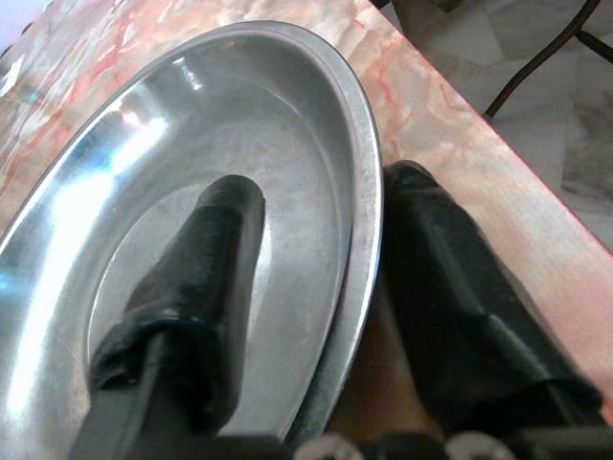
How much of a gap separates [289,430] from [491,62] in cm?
112.6

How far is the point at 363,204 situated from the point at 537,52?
1.09 metres

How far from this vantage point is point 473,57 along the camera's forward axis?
102.2 centimetres

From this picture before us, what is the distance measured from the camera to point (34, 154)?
337 mm

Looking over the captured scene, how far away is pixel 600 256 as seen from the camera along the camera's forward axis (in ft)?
0.26

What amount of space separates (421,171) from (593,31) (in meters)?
1.07

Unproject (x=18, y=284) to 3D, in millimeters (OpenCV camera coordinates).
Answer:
(-133, 28, 176)

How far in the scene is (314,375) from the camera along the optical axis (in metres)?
0.07

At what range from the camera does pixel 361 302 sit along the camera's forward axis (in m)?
0.07

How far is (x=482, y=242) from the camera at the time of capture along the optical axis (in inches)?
2.71

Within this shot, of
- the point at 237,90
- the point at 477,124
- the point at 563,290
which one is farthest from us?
the point at 237,90

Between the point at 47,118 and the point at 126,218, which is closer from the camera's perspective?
the point at 126,218

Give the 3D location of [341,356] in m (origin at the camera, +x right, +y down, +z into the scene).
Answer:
(0.006, 0.023, 0.066)

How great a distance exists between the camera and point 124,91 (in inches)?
7.20

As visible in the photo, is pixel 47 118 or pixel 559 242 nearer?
pixel 559 242

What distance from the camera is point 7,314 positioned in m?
0.17

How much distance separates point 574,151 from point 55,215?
941mm
